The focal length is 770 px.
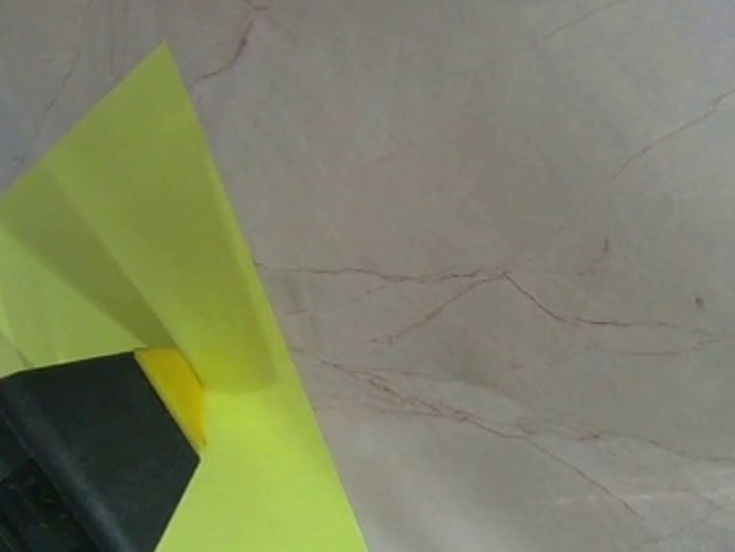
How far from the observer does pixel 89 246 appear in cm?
26.5

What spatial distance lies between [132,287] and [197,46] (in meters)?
0.09

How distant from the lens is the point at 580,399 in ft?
0.52

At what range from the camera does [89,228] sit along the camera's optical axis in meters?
0.26

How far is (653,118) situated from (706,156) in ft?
0.04

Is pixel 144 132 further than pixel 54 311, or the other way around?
pixel 54 311

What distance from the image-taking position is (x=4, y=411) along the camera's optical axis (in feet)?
0.59

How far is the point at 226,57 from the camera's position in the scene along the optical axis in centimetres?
20.0

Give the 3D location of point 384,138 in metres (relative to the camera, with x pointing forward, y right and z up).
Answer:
(0.174, 0.004, 0.030)

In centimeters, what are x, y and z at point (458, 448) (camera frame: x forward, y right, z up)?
(18.2, 2.2, -4.1)

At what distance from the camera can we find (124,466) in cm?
19.3

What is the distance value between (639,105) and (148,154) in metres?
0.15

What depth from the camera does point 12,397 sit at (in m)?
0.18

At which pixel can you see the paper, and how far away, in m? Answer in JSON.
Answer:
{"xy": [228, 511], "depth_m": 0.251}

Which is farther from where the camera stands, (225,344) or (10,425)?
(225,344)

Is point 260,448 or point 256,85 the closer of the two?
point 256,85

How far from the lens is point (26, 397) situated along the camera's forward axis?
0.592 ft

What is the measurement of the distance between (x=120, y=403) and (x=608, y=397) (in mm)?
120
